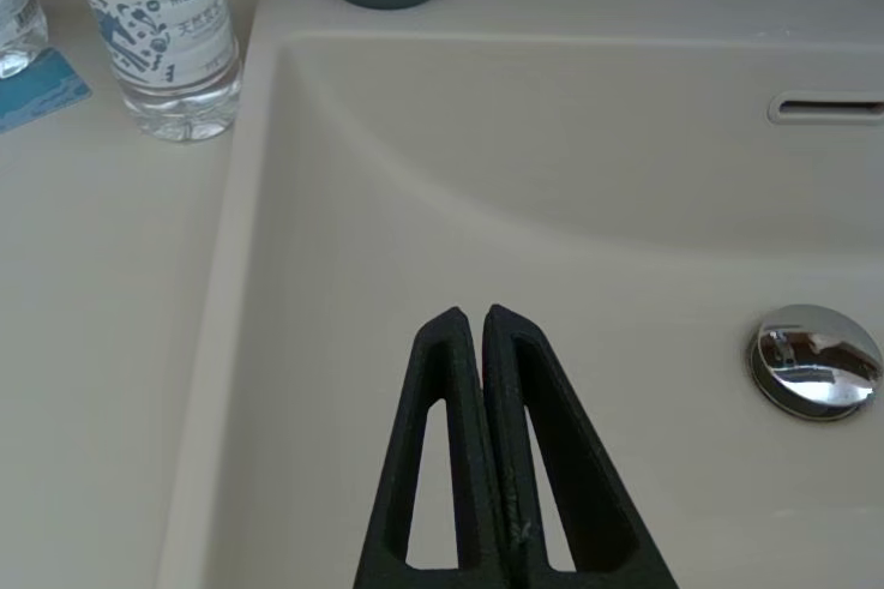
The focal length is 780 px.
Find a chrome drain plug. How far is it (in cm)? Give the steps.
Pixel: (817, 362)
Edge pixels: (754, 329), (872, 398)
Size in the image = sqrt((872 - 754)**2 + (398 - 329)**2) = 137 px
True size ~ 6.9 cm
Distance = focal length * true size / size in the image = 780 * 6.9 / 137 = 39.3 cm
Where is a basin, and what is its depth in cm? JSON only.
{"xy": [596, 226], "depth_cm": 45.9}
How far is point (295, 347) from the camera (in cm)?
33.4
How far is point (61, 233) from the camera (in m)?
0.39
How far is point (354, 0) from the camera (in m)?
0.40
